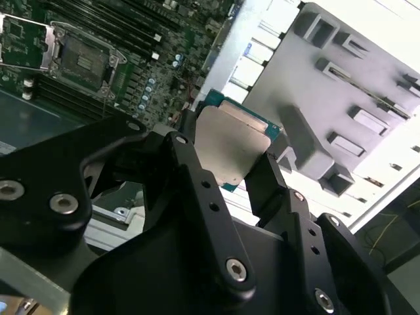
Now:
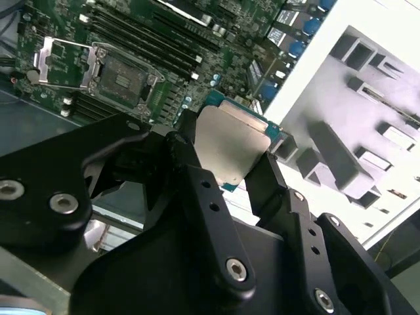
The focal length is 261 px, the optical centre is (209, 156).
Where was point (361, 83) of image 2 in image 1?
[327, 62]
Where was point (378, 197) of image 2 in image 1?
[351, 183]
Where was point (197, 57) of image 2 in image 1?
[156, 35]
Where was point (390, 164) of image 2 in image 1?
[363, 149]
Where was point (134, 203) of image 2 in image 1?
hidden
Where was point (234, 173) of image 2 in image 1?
moved
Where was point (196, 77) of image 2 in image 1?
[156, 57]
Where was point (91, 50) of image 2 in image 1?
[48, 29]
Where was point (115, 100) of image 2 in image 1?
[78, 83]
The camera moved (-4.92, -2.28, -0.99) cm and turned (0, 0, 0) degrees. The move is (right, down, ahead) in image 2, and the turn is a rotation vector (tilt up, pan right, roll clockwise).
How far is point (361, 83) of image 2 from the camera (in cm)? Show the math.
Match in image 1: (327, 62)
Lens distortion: small
Corrected for the turn = (327, 62) rotated by (0, 0, 0) degrees = (327, 62)
Shift in x = 327 − 361 = -34 px
Pixels from centre = 327 − 209 = 118 px
Depth = (focal length × move right − pixels from centre × move ahead) / shift = (261 × (-4.92) − 118 × (-0.99)) / (-34) = (-1284.12 − (-116.82)) / (-34) = -1167.3 / (-34) = 34.3 cm
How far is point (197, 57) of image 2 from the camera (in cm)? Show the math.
Match in image 1: (156, 35)
Lens distortion: small
Corrected for the turn = (156, 35) rotated by (0, 0, 0) degrees = (156, 35)
Shift in x = 156 − 197 = -41 px
Pixels from centre = 156 − 209 = -53 px
Depth = (focal length × move right − pixels from centre × move ahead) / shift = (261 × (-4.92) − (-53) × (-0.99)) / (-41) = (-1284.12 − 52.47) / (-41) = -1336.59 / (-41) = 32.6 cm
